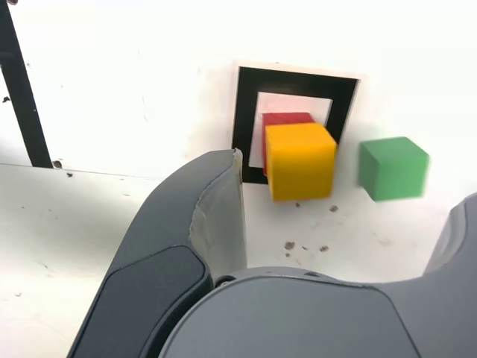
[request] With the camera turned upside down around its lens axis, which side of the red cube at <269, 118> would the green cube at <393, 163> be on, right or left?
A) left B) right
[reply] A)
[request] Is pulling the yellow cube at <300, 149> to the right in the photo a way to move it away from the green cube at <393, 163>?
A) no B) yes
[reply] A)
